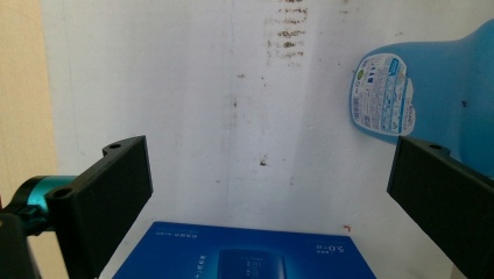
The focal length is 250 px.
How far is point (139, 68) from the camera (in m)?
0.28
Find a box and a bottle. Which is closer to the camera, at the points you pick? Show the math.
Box: pixel (251, 256), depth ≈ 26.1 cm
Bottle: pixel (431, 99), depth ≈ 15.6 cm
Compare the depths: 15.6 < 26.1
Answer: bottle
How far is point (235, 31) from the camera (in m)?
0.27
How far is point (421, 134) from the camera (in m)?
0.17
